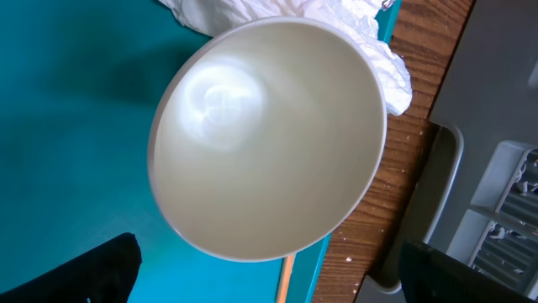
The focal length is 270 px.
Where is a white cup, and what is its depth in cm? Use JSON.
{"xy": [269, 144], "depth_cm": 13.1}
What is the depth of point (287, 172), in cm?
12.0
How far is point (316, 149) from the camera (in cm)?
11.5
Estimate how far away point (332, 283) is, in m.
0.249
